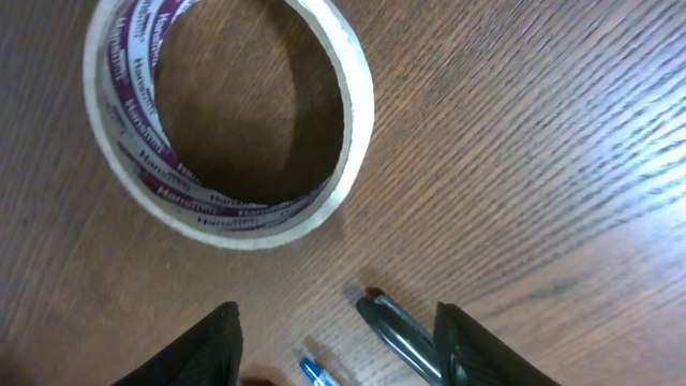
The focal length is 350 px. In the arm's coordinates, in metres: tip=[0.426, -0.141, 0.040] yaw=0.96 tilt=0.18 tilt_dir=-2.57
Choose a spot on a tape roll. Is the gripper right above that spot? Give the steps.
Tape roll: pixel (227, 223)
Where the gripper would land: (360, 236)
Gap right in the picture ≈ -0.045 m
Gap up in the picture ≈ 0.012 m
Picture right, in the arm's axes = (cos(yaw), sin(yaw)) = (cos(0.96), sin(0.96)) = (0.574, 0.819)
Picture up, in the arm's axes = (-sin(yaw), cos(yaw)) = (-0.819, 0.574)
Move = gap right × picture right + gap up × picture up = -0.045 × (0.574, 0.819) + 0.012 × (-0.819, 0.574) = (-0.036, -0.030) m
Goal = tip + move = (0.426, -0.141) + (-0.036, -0.030) = (0.390, -0.171) m
Distance to move = √((-0.036)² + (-0.030)²) = 0.047 m
Lined up (within 0.02 m)? 0.047 ≥ 0.02, so no
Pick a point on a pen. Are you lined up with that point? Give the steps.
Pen: pixel (315, 369)
Where the gripper would land: (360, 236)
Gap right in the picture ≈ -0.018 m
Gap up in the picture ≈ -0.070 m
Picture right, in the arm's axes = (cos(yaw), sin(yaw)) = (cos(0.96), sin(0.96)) = (0.574, 0.819)
Picture up, in the arm's axes = (-sin(yaw), cos(yaw)) = (-0.819, 0.574)
Move = gap right × picture right + gap up × picture up = -0.018 × (0.574, 0.819) + (-0.070) × (-0.819, 0.574) = (0.047, -0.055) m
Goal = tip + move = (0.426, -0.141) + (0.047, -0.055) = (0.473, -0.196) m
Distance to move = √(0.047² + (-0.055)²) = 0.072 m
Lined up (within 0.02 m)? 0.072 ≥ 0.02, so no
